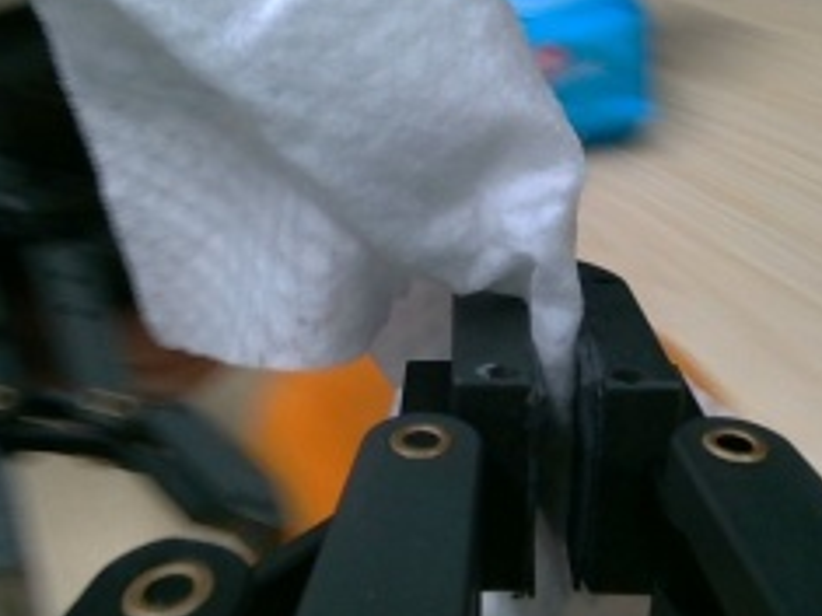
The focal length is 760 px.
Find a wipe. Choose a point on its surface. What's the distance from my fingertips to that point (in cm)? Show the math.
Where the fingertips would meet: pixel (518, 307), depth ≈ 11.2 cm
Wipe: pixel (337, 152), depth ≈ 8.3 cm
Ahead = object depth − fingertip depth = 8.3 − 11.2 = -2.9 cm
Right of the fingertips ≈ -2.2 cm
Down from the fingertips ≈ -1.9 cm
Distance = √(ahead² + right² + down²) = √((-2.9)² + (-2.2)² + (-1.9)²) = 4.1 cm
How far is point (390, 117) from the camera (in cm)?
8.2
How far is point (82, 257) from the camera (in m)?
0.169
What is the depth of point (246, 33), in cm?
7.7
